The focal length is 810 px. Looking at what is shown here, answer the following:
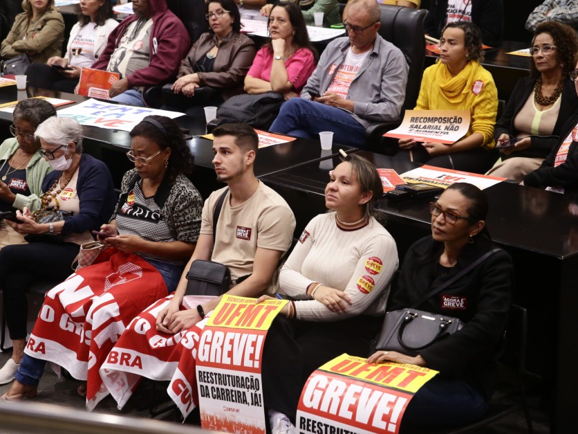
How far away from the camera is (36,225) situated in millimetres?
3546

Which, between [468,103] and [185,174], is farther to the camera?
[468,103]

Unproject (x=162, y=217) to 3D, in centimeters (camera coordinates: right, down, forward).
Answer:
(-53, 0, 339)

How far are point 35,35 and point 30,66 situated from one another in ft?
1.52

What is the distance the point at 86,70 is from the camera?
18.6 feet

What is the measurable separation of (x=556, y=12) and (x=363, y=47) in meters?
1.41

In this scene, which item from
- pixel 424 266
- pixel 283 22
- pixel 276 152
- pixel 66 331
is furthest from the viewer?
pixel 283 22

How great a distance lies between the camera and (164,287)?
10.9ft

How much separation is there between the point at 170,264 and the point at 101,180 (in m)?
0.59

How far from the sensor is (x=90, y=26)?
253 inches

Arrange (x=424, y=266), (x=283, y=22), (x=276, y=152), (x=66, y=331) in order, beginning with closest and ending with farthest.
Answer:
(x=424, y=266)
(x=66, y=331)
(x=276, y=152)
(x=283, y=22)

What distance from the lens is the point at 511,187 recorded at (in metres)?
3.33

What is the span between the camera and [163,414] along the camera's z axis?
3.13 meters

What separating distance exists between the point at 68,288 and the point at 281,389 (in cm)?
110

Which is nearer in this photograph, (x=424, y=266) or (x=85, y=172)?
(x=424, y=266)

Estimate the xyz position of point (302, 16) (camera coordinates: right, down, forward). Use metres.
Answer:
(0.08, -1.22, 4.95)

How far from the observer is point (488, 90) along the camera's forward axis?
13.9ft

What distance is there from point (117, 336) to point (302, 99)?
1.79 m

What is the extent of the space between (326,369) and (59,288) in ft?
4.37

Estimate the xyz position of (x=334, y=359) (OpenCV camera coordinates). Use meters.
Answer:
(0.15, 0.46, 2.61)

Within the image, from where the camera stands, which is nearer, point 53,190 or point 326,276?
point 326,276

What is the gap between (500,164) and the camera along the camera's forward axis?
3.95 m

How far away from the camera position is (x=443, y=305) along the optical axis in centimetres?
260
